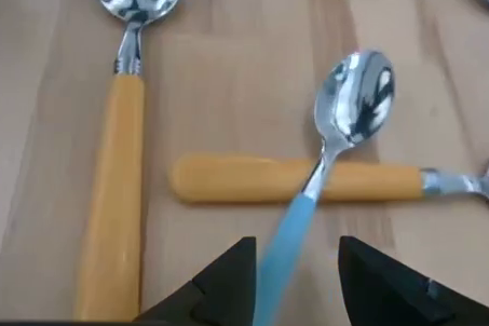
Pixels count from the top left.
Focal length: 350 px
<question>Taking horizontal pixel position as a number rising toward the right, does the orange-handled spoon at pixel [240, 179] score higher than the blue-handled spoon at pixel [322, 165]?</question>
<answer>No.</answer>
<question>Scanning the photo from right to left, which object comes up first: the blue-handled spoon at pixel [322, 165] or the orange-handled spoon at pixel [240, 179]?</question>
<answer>The blue-handled spoon.</answer>
